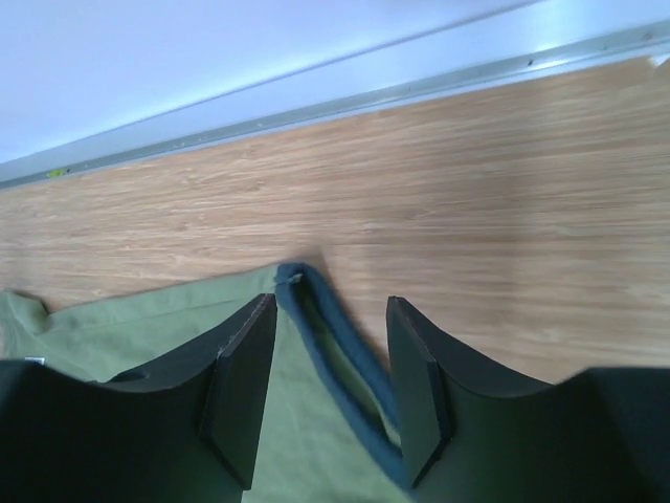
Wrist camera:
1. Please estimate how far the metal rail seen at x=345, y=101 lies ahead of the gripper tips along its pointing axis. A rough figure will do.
11 cm.
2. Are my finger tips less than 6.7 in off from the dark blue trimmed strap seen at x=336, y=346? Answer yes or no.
Yes.
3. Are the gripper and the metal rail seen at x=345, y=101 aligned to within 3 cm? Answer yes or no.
Yes.
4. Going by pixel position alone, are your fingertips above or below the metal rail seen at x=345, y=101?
Below.
